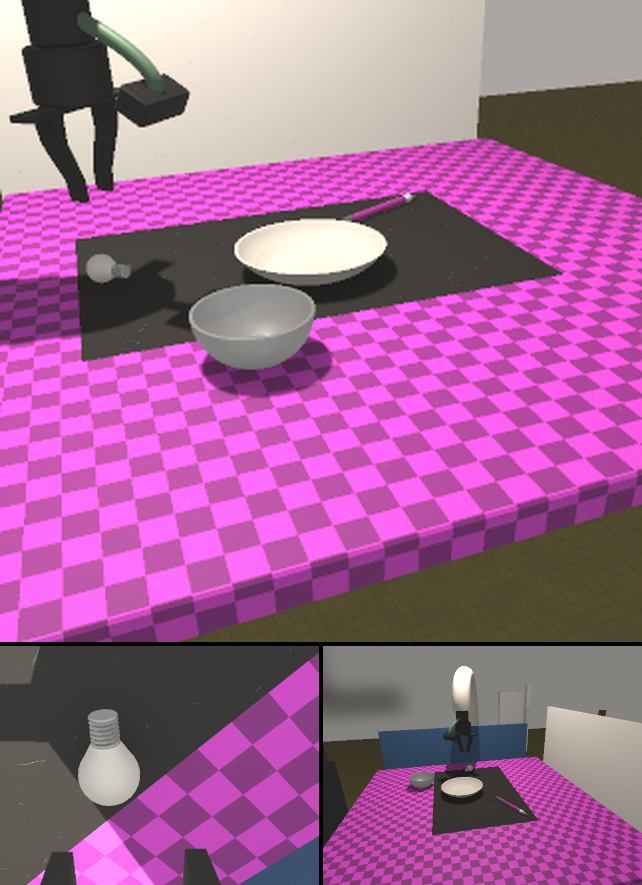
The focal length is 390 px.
Question: i need the depth for the spot at pixel x=17, y=808
No need to be exact.
Answer: 22cm

Question: i need the depth for the bulb near x=107, y=762
No need to be exact.
Answer: 18cm

Question: i need the depth for the spot at pixel x=292, y=709
No need to be exact.
Answer: 20cm

Question: i need the depth for the spot at pixel x=36, y=806
No need to be exact.
Answer: 22cm

Question: i need the depth for the spot at pixel x=91, y=746
No need to be exact.
Answer: 18cm

Question: i need the depth for the spot at pixel x=292, y=695
No need to be exact.
Answer: 19cm

Question: What depth would a depth sensor at the camera report for the spot at pixel x=234, y=732? No need to be exact.
Answer: 20cm

